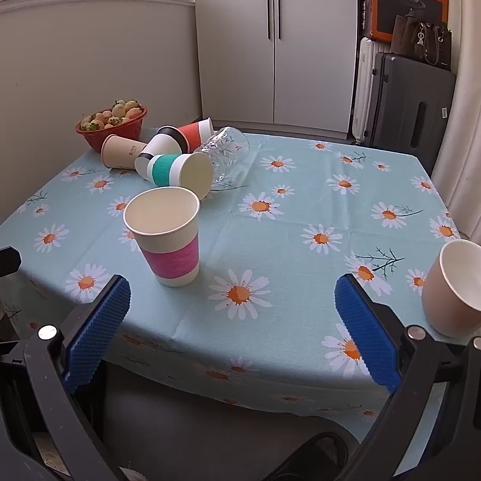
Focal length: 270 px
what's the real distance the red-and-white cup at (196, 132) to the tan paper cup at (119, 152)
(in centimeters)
Roughly 15.3 cm

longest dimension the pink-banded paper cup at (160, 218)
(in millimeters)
Roughly 103 mm

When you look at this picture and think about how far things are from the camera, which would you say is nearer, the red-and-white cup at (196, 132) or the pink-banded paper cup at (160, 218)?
The pink-banded paper cup

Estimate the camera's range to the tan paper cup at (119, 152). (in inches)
Roughly 18.5 in

